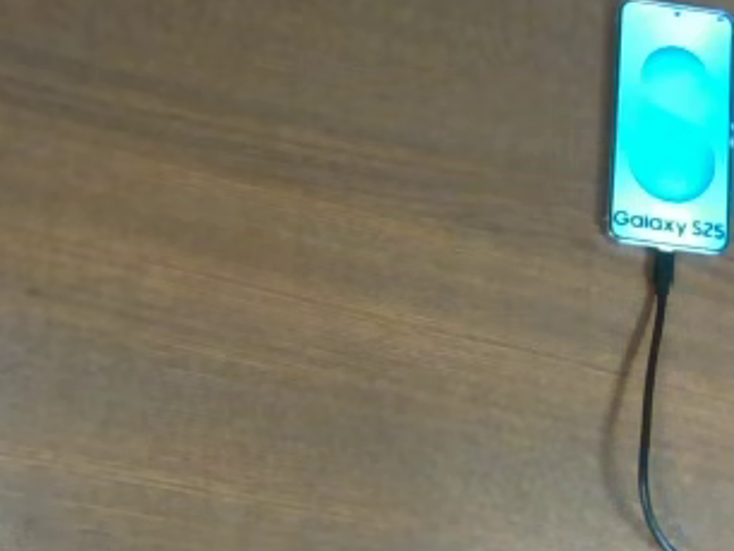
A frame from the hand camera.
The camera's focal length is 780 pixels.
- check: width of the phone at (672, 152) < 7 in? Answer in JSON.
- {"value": true}
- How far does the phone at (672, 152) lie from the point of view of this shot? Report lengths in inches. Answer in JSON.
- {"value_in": 17.2}
